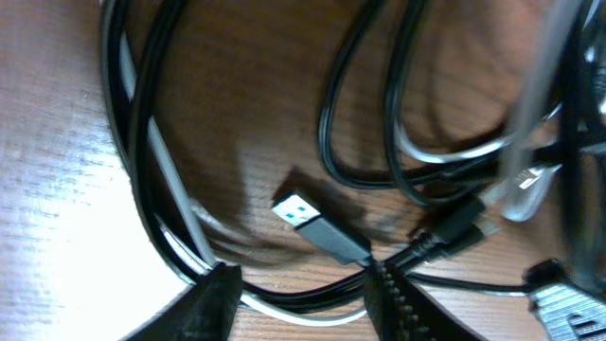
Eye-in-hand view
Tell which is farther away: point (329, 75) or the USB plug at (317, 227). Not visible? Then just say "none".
The USB plug at (317, 227)

